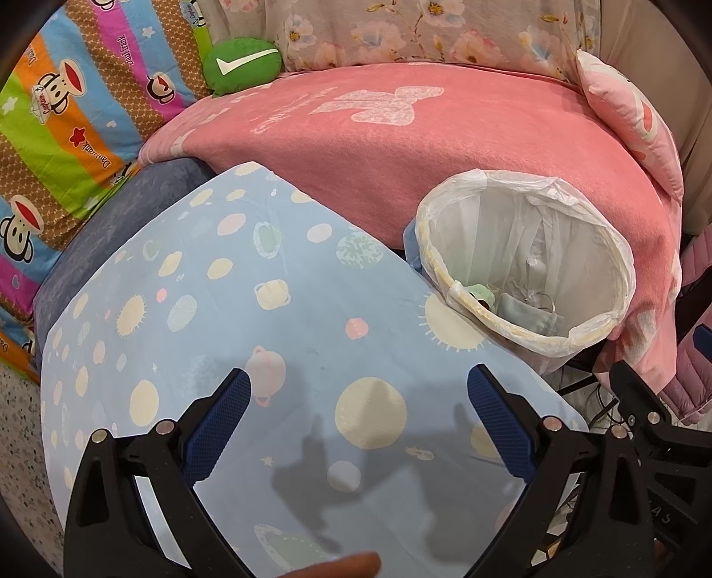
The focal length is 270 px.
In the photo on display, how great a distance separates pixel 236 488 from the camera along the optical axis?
15.7 cm

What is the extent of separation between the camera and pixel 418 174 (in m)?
0.376

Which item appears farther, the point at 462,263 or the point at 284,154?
the point at 284,154

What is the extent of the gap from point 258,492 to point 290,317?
0.514 feet

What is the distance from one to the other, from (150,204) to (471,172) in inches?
29.15

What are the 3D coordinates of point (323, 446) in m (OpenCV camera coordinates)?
(-0.024, 0.115, 0.175)

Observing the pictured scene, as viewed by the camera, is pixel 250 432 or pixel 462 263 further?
pixel 462 263

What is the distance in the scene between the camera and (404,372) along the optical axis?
0.200 meters

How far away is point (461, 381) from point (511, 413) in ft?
0.417

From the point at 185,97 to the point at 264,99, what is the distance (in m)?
0.526

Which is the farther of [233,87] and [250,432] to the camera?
[233,87]

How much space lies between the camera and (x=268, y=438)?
0.181m

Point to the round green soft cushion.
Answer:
(243,65)

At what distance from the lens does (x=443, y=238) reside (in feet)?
1.150

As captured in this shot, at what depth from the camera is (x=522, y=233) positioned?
34.4cm

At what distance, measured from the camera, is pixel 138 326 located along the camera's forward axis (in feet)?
0.867

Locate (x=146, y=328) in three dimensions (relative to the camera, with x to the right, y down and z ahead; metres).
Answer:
(-0.259, 0.049, 0.261)

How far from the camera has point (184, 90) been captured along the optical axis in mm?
748

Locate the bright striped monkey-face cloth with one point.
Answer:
(67, 120)
